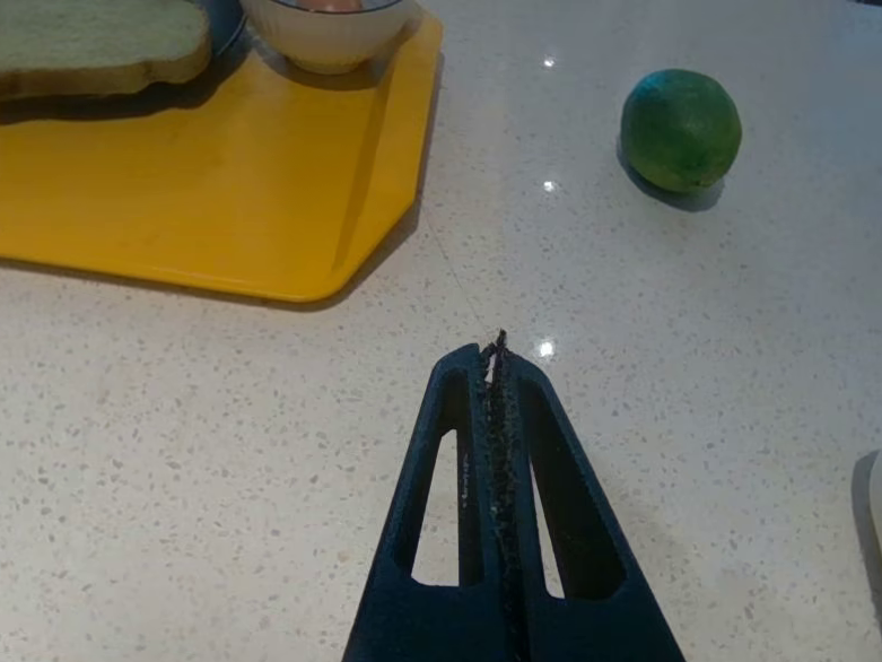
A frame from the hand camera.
Prompt: what is distance of the lime to the camera
In cm, please.
Response: 41.2 cm

Prompt: check: width of the lime < 4 cm? Return a boolean.
Response: False

